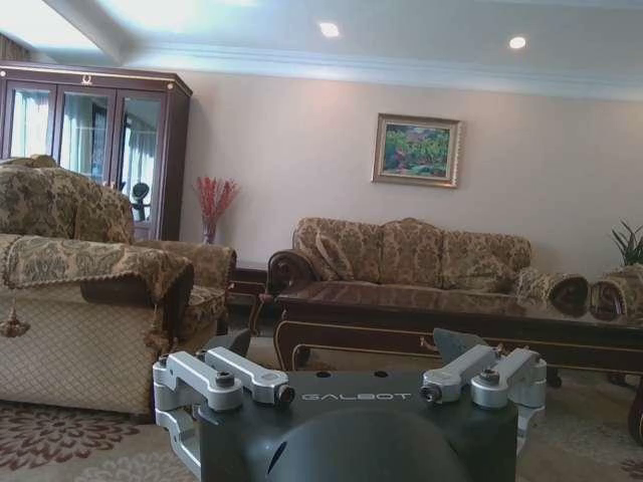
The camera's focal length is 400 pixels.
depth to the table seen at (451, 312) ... 1.64 m
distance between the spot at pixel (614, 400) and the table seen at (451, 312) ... 1.35 m
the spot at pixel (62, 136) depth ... 3.44 m
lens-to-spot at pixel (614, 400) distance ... 2.20 m
